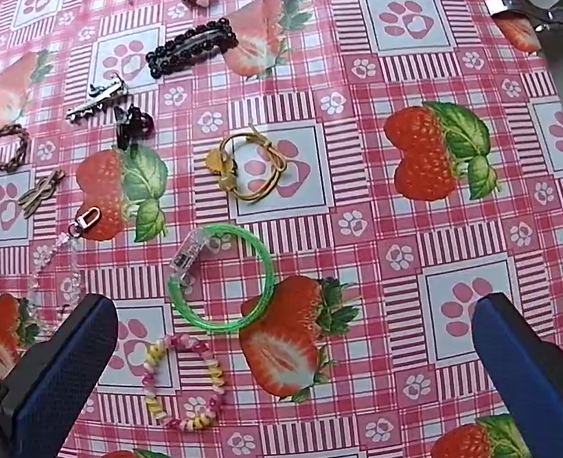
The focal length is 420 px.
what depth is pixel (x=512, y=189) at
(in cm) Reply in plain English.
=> Somewhere near 29.0 cm.
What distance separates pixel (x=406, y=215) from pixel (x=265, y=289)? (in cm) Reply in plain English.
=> 11.3 cm
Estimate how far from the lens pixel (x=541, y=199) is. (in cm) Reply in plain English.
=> Somewhere near 28.6 cm.
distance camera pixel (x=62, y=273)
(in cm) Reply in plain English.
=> Estimated at 31.4 cm.
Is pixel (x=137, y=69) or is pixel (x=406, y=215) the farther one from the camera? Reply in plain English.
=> That would be pixel (x=137, y=69).
